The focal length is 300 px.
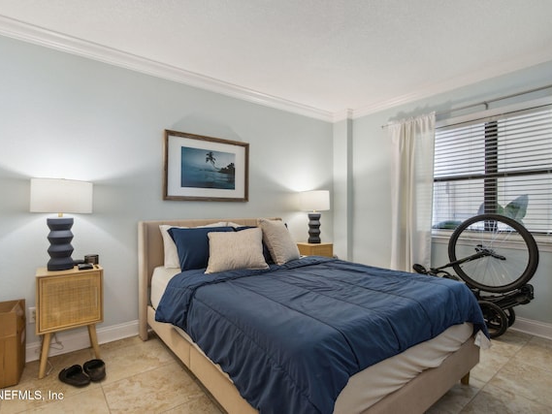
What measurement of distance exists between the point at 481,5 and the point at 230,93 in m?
2.38

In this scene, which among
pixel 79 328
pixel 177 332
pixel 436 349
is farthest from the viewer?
pixel 79 328

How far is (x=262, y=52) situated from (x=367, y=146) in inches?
85.3

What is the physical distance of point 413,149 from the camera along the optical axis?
364 cm

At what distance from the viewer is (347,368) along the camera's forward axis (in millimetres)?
1190

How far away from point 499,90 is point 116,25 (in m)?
3.63

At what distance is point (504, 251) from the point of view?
307 cm

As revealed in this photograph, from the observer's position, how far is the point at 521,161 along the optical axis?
3.02 meters

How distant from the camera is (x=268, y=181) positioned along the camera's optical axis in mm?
3836

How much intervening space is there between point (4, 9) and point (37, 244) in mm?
1756

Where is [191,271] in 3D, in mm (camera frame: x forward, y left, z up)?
(2395, 690, -529)

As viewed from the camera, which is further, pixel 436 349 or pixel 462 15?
pixel 462 15

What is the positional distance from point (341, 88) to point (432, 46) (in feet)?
3.59

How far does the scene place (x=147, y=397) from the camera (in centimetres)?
185

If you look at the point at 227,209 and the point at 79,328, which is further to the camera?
the point at 227,209

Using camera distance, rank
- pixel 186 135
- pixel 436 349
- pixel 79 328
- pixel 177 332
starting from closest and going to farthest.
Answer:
pixel 436 349 → pixel 177 332 → pixel 79 328 → pixel 186 135

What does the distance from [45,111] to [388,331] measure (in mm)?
2933

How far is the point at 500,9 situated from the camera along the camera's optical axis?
2202 millimetres

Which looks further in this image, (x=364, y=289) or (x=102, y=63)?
(x=102, y=63)

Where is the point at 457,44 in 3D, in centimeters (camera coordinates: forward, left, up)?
(265, -158, 143)

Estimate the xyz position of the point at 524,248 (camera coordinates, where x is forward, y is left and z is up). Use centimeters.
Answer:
(295, -240, -40)

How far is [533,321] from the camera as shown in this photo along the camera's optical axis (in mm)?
2907

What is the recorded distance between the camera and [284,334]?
49.7 inches
